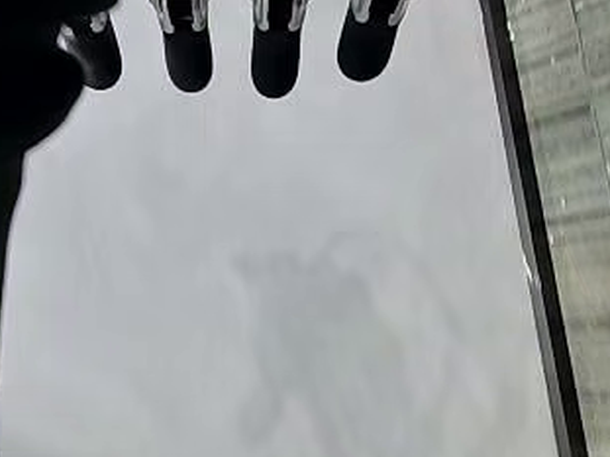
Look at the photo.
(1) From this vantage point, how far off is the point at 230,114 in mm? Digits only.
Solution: 393
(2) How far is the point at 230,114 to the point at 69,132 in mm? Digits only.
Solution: 114
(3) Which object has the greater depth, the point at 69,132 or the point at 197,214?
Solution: point at 197,214
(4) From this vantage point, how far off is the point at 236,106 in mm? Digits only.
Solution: 397
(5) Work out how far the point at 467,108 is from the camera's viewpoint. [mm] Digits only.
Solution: 612
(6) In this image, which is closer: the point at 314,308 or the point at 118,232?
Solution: point at 118,232
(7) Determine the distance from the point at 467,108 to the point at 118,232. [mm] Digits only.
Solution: 401
